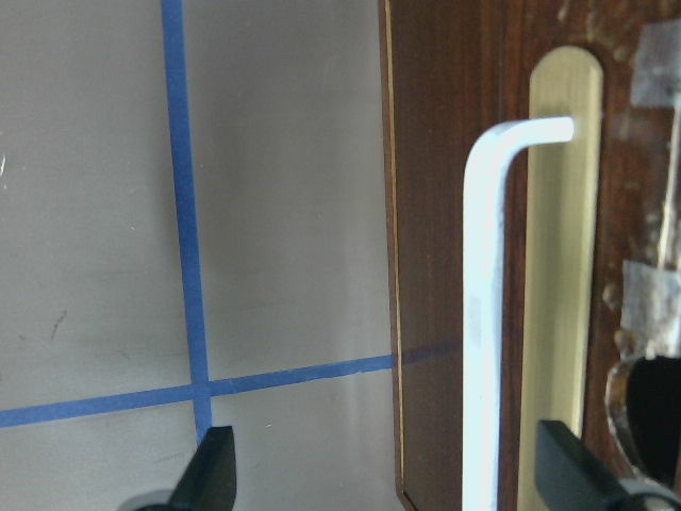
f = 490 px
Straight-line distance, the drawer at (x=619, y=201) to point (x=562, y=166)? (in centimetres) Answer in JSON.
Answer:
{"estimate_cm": 2.2}
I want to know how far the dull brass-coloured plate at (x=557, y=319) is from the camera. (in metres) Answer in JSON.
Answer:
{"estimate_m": 0.171}
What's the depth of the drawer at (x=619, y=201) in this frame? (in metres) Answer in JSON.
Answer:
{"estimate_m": 0.145}
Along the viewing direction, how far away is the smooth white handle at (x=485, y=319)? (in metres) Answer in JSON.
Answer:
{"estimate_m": 0.162}
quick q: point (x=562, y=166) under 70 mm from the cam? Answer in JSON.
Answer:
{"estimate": false}
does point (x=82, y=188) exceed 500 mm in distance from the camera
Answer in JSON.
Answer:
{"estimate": false}
